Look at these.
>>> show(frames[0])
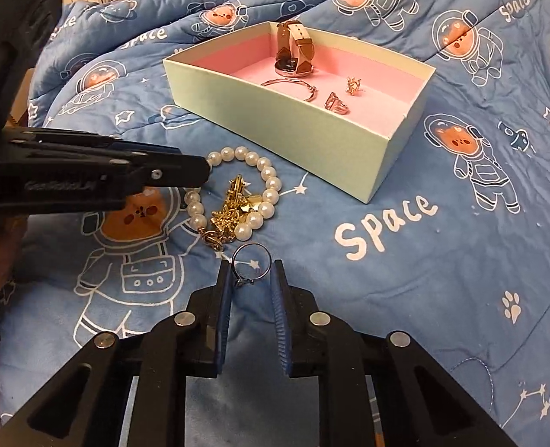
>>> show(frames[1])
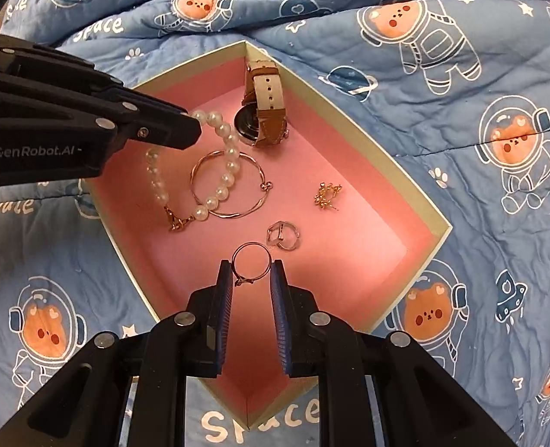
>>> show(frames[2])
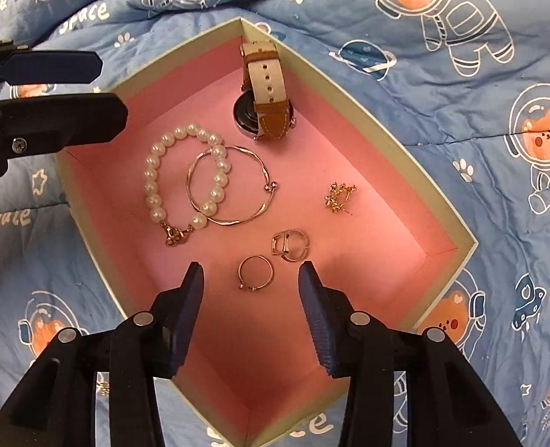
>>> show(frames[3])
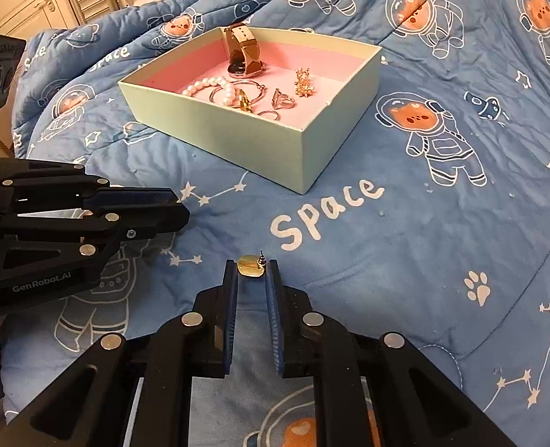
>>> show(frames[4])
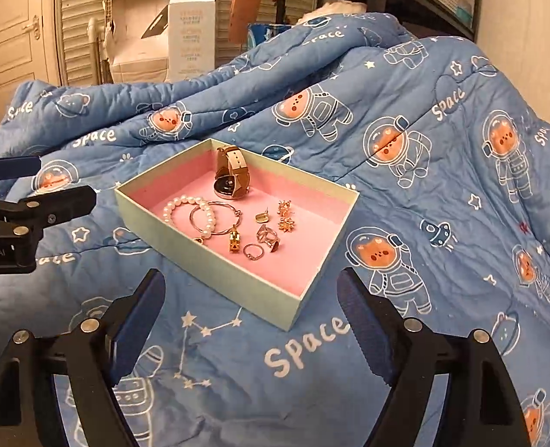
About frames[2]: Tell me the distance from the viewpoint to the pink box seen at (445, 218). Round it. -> Roughly 0.12 meters.
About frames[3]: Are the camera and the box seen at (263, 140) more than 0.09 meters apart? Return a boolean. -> True
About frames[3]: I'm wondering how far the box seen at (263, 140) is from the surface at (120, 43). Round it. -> Roughly 0.36 meters.
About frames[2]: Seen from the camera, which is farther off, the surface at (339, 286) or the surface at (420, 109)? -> The surface at (420, 109).
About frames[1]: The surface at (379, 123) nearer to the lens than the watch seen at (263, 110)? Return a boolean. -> False
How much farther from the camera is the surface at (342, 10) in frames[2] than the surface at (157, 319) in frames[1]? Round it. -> 0.06 meters.
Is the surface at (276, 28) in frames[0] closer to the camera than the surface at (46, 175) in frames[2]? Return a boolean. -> False
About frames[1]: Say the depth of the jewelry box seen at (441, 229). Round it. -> Roughly 0.13 meters.
